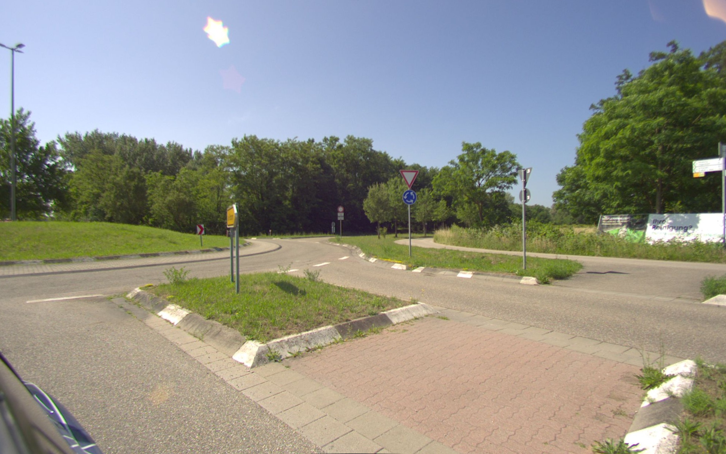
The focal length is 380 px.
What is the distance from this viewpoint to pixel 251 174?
171 feet

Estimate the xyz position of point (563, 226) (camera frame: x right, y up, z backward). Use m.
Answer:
(10.79, -0.03, -19.72)

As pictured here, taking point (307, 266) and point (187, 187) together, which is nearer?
point (307, 266)

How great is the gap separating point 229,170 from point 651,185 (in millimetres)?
45660

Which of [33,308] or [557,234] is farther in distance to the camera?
[557,234]

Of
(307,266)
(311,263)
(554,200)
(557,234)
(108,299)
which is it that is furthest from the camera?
(554,200)

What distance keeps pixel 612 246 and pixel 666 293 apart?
9.08 m

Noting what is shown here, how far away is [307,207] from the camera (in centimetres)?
5607

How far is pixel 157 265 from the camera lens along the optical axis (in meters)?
14.2

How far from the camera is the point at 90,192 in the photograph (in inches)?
2011

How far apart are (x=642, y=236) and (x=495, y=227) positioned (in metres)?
7.08

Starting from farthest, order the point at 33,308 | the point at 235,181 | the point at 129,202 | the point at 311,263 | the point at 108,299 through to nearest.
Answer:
1. the point at 235,181
2. the point at 129,202
3. the point at 311,263
4. the point at 108,299
5. the point at 33,308

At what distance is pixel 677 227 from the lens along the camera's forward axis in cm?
1611

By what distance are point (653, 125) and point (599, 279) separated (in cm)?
1013

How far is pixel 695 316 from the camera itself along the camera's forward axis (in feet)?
18.9

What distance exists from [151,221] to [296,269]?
41.7m

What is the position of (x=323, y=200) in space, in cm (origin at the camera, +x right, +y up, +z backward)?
(-533, 393, -6015)

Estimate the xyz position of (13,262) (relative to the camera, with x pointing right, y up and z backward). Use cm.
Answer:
(-1190, -124, -1305)

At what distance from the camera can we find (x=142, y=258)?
15.5 m

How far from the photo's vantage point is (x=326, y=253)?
2278 centimetres

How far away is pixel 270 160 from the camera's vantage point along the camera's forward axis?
172ft

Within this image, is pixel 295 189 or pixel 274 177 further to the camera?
pixel 295 189

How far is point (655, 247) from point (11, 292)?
2064cm
